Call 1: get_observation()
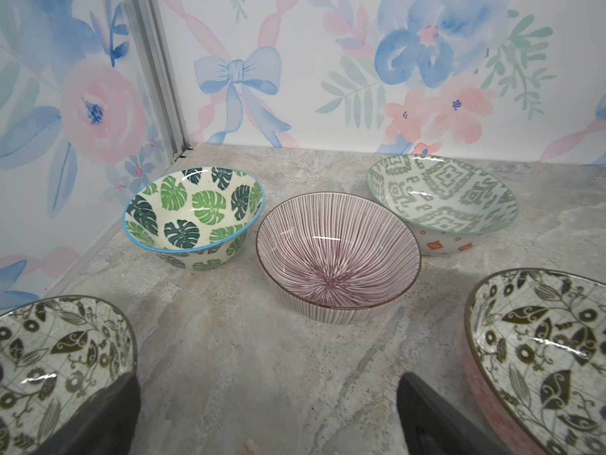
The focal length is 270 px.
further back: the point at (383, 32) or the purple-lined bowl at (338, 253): The point at (383, 32)
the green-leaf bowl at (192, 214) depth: 0.275 meters
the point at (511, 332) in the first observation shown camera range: 0.195 meters
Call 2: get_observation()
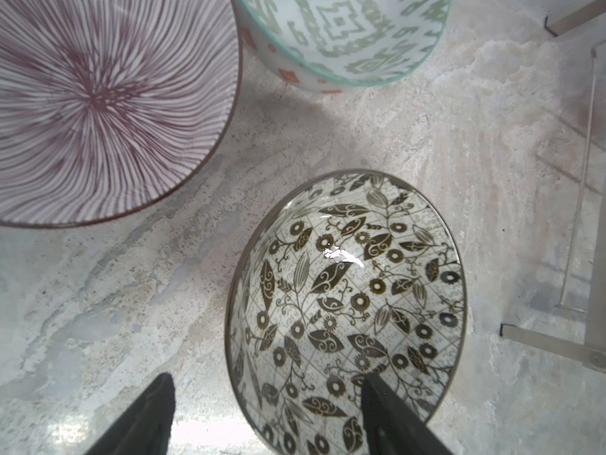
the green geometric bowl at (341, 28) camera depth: 0.165 meters
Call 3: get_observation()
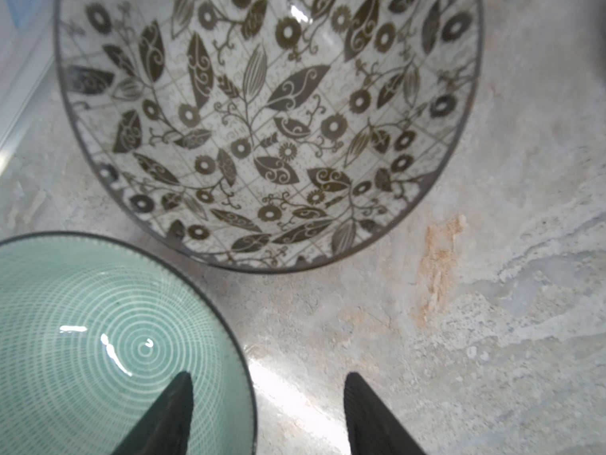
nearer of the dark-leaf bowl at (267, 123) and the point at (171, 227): The point at (171, 227)
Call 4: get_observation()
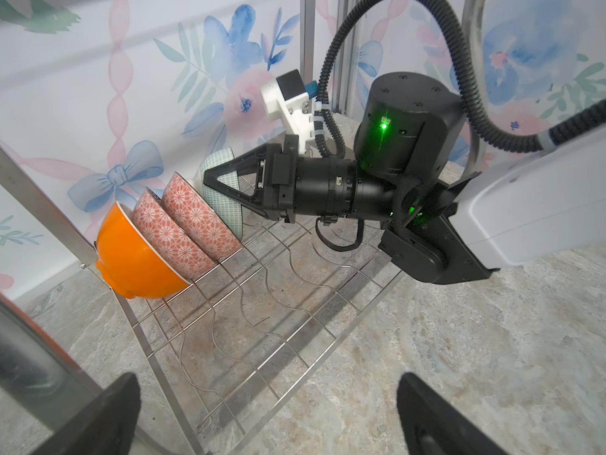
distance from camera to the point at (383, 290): 0.350 meters
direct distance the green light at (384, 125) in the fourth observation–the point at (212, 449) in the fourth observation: 0.306 meters
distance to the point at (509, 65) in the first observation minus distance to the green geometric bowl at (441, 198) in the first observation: 0.092 meters
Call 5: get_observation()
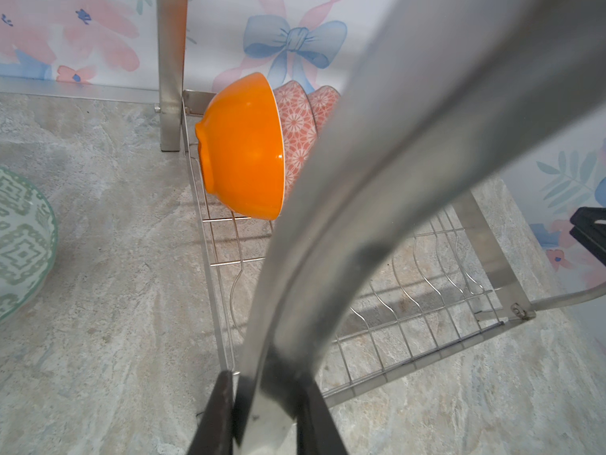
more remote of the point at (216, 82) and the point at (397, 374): The point at (216, 82)
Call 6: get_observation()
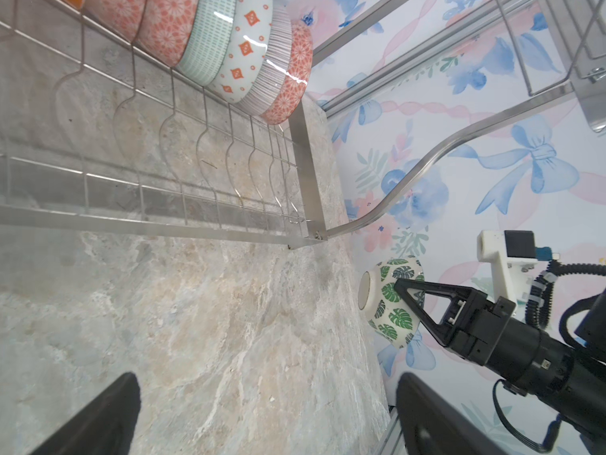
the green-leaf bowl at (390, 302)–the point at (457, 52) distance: 0.584 meters
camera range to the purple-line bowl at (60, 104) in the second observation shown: 0.104 meters
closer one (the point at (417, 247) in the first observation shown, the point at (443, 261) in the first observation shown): The point at (417, 247) in the first observation shown
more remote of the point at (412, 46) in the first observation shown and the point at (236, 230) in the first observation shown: The point at (412, 46) in the first observation shown
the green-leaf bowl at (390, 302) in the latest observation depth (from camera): 0.357 meters
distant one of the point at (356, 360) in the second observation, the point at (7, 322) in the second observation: The point at (356, 360) in the second observation
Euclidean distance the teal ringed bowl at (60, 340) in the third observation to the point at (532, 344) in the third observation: 0.240 meters
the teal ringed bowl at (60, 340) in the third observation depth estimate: 0.113 meters
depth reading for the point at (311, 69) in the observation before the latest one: 0.411 meters
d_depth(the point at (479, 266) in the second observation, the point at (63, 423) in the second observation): 0.124 meters
